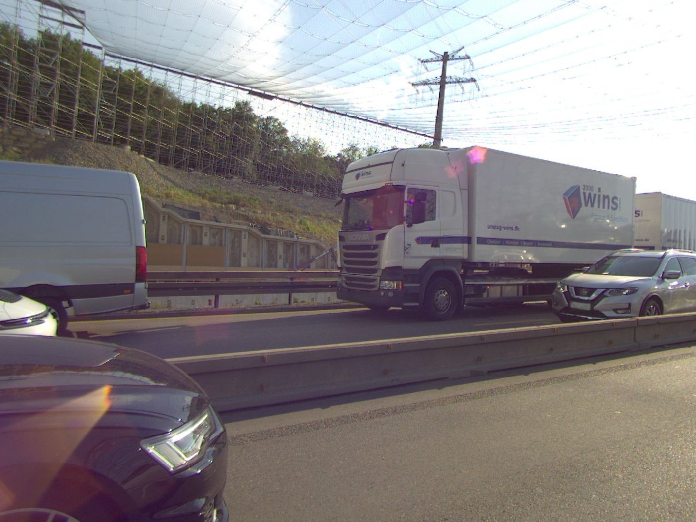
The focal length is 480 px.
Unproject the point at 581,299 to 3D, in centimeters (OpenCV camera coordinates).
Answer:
(483, 76, 1031)

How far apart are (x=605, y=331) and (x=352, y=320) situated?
4.53m

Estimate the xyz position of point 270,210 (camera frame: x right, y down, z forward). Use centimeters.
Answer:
(-1185, -742, 7323)

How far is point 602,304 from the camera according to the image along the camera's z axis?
995 cm

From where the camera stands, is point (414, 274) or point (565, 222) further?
point (565, 222)

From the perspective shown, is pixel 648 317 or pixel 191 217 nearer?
pixel 648 317

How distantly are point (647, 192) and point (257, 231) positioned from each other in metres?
47.6

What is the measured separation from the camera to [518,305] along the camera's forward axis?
13.7 metres

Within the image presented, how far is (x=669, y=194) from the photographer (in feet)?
57.1

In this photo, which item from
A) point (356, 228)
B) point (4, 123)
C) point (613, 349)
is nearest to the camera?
point (613, 349)

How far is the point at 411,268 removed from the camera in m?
10.8

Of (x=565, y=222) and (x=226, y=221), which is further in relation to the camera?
(x=226, y=221)

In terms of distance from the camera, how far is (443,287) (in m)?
11.2

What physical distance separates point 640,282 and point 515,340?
4.75m

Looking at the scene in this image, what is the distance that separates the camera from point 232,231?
2307 inches

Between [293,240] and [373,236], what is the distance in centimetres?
5314

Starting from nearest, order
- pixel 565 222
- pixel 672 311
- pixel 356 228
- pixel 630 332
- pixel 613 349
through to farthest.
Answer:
pixel 613 349, pixel 630 332, pixel 672 311, pixel 356 228, pixel 565 222

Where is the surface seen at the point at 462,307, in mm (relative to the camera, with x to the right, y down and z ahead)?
(2979, 1176, 12789)

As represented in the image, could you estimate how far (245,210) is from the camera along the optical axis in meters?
67.6

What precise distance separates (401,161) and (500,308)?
4915 millimetres

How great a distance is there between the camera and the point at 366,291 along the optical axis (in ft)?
35.5

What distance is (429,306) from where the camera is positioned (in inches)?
428

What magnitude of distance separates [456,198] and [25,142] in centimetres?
6561
